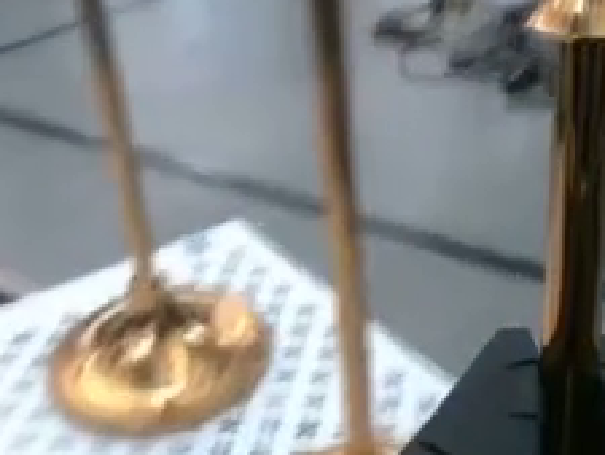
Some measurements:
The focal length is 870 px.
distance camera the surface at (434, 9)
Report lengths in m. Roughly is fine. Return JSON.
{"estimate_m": 3.54}
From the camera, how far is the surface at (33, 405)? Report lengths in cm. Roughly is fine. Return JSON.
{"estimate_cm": 27}
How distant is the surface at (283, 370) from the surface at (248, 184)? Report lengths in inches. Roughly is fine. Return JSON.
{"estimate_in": 84}
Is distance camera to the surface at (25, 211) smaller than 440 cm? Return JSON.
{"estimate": true}
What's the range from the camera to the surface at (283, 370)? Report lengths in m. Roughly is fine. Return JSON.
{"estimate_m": 0.28}
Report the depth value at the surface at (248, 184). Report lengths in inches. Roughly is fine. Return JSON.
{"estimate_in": 94}
